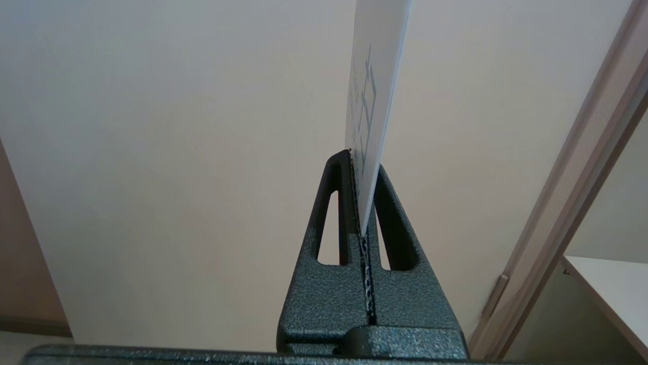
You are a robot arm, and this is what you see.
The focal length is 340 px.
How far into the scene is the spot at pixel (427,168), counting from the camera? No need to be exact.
22 inches

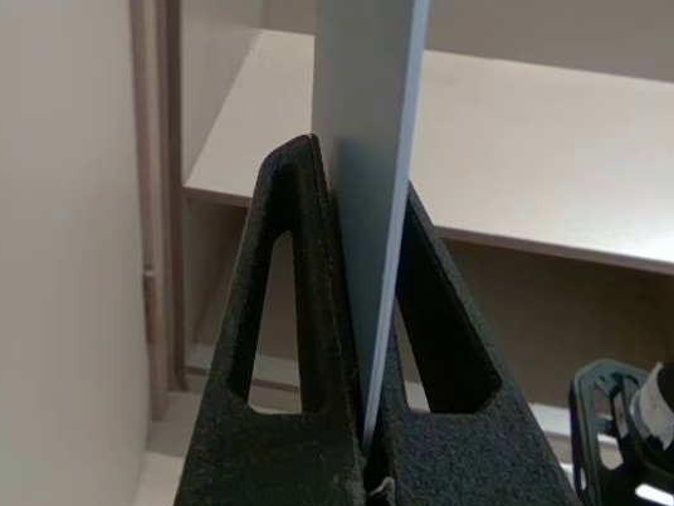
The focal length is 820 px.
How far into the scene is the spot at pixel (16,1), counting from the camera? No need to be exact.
19 inches

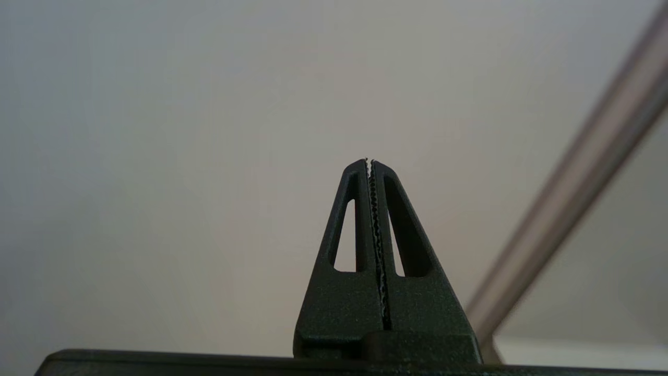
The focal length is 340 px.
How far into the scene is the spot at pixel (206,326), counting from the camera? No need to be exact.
21 inches

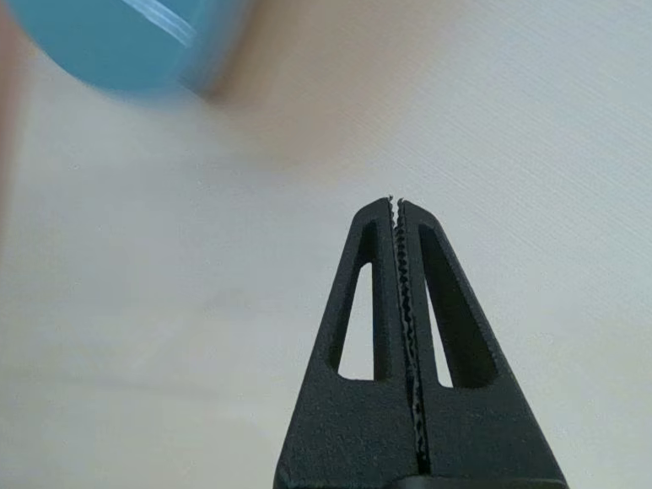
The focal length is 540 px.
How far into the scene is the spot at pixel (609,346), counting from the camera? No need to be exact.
6 inches

